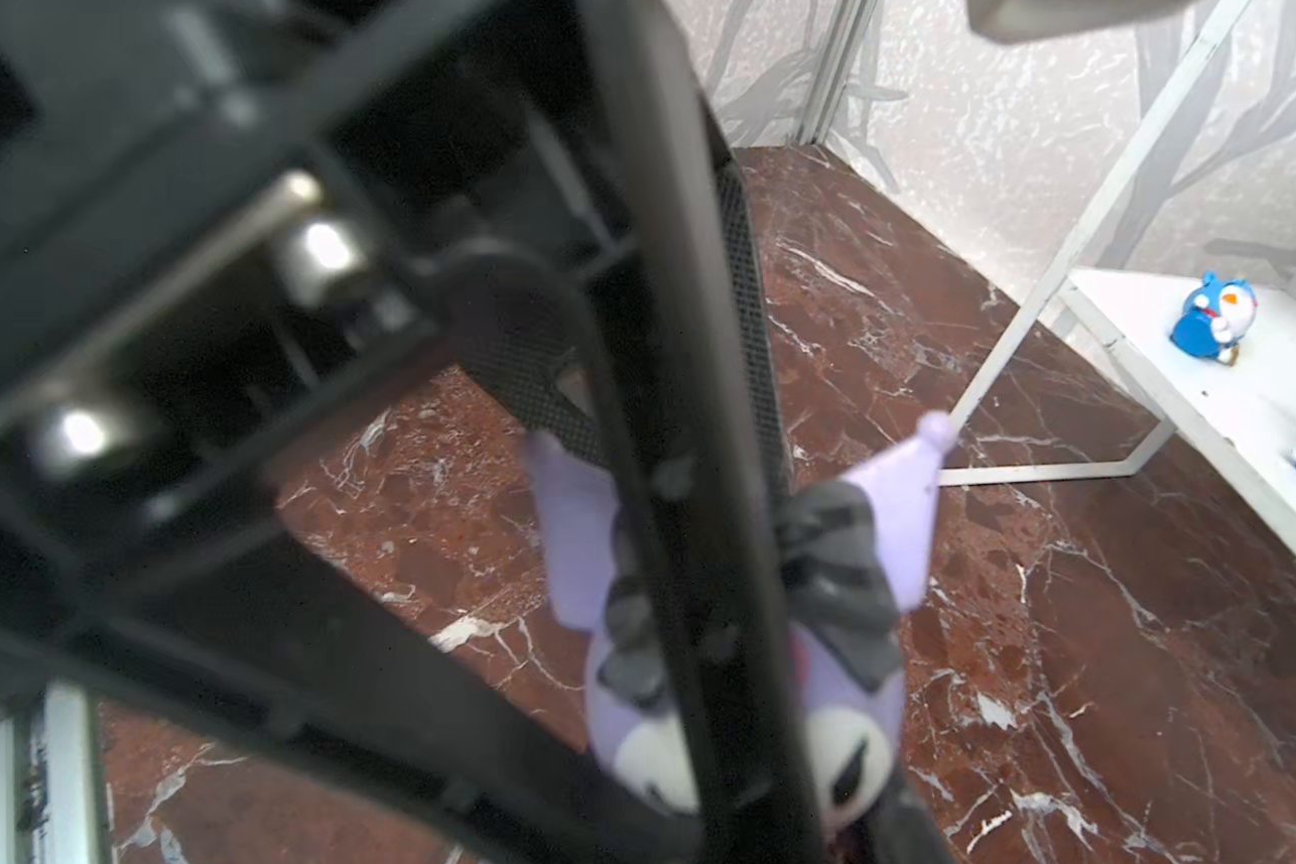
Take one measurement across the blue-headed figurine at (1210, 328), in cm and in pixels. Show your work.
Real span ≈ 4.0 cm
Opposite edges: (1198, 356), (1234, 279)
Span in pixels = √((1234 − 1198)² + (356 − 279)²) = 85 px
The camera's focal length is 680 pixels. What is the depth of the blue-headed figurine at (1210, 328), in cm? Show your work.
Depth = focal length × real span / span in pixels = 680 × 4.0 / 85 = 32.0 cm
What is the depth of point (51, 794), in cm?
22.6
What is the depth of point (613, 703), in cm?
7.0
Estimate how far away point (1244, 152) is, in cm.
56.3
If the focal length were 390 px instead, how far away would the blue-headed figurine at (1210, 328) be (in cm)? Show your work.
Depth = focal length × real span / span in pixels = 390 × 4.0 / 85 = 18.4 cm
